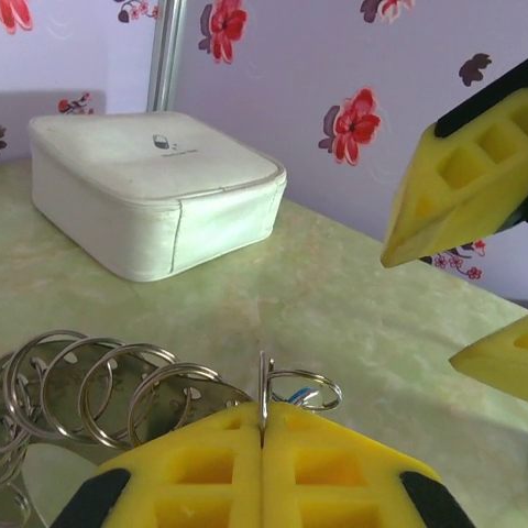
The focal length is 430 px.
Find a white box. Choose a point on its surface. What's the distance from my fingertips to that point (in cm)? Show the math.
Where the fingertips would meet: pixel (262, 398), depth ≈ 9.5 cm
White box: pixel (158, 193), depth ≈ 41.1 cm
Forward = object depth - fingertip depth = 41.1 - 9.5 = 31.6 cm
Right of the fingertips ≈ -9.5 cm
Down from the fingertips ≈ -9.7 cm
Straight-line distance = √(forward² + right² + down²) = √(31.6² + (-9.5)² + (-9.7)²) = 34.4 cm
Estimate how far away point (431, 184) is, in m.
0.120
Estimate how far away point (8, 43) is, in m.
0.542
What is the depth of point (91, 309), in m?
0.391
